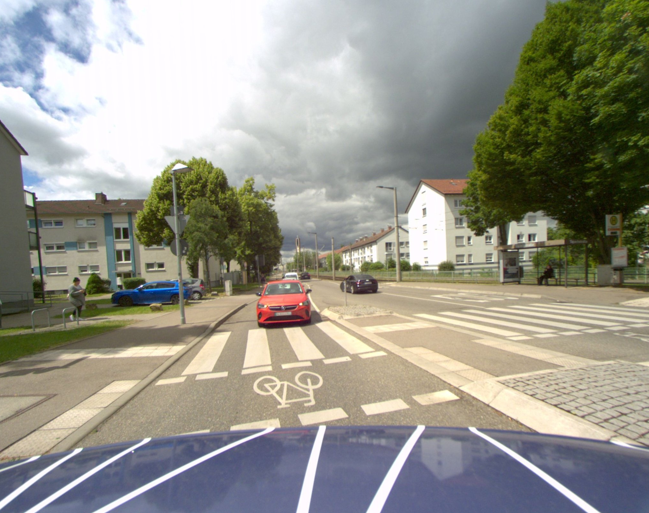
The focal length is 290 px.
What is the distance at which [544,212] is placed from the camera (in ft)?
52.0

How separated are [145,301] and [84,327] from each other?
646cm

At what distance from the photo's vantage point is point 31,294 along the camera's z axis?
18.2 metres

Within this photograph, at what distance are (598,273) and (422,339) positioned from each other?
45.8 ft

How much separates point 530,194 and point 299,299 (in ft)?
47.3

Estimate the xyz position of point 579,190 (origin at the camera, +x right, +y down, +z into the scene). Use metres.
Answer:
(13.49, -3.40, 15.79)

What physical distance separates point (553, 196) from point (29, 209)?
31.5 m

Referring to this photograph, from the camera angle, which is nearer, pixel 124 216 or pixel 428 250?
pixel 124 216

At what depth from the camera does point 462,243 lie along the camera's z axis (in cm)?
4324

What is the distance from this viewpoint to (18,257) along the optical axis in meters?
17.5

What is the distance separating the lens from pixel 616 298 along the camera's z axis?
11.4 metres

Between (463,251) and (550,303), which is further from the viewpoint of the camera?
(463,251)

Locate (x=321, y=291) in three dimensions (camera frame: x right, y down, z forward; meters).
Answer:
(-0.22, 3.05, 24.43)

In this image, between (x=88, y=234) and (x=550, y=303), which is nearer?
(x=550, y=303)

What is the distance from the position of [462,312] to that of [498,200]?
31.0 ft

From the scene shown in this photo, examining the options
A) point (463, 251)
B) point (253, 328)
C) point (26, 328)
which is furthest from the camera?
point (463, 251)

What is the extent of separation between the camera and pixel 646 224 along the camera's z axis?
22721 millimetres

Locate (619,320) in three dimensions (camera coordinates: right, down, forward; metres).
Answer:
(8.09, 1.79, 7.91)

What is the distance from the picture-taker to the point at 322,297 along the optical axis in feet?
65.7

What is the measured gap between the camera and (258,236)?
4831 centimetres

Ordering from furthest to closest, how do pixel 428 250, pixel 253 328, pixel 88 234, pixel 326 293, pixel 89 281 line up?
pixel 428 250
pixel 88 234
pixel 89 281
pixel 326 293
pixel 253 328

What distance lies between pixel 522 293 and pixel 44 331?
783 inches

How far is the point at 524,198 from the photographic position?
16.4 metres
